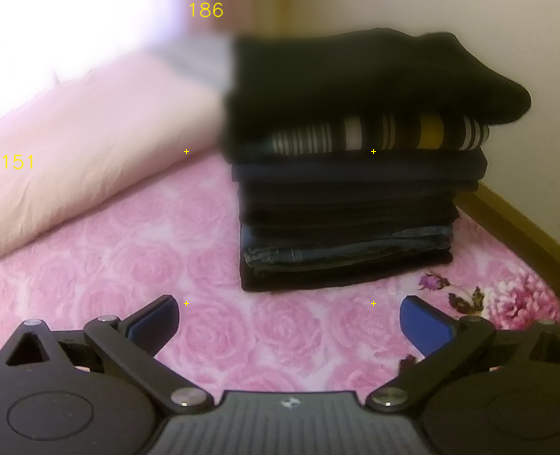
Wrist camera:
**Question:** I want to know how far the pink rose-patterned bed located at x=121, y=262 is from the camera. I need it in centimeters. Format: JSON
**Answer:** {"result_cm": 55.0}

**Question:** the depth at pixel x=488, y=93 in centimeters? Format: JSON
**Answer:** {"result_cm": 31.3}

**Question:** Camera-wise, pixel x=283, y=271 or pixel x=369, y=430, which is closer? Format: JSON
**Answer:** {"result": "pixel x=369, y=430"}

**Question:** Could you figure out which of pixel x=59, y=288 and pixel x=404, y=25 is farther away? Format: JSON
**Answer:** {"result": "pixel x=404, y=25"}

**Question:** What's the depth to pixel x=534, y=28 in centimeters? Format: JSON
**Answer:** {"result_cm": 77.1}

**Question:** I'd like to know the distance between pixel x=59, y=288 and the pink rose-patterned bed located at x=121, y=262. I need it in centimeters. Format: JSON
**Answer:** {"result_cm": 13.2}

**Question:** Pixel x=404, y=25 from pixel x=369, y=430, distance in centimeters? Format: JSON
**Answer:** {"result_cm": 150.6}

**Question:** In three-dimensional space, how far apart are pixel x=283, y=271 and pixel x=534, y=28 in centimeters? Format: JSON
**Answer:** {"result_cm": 115.4}

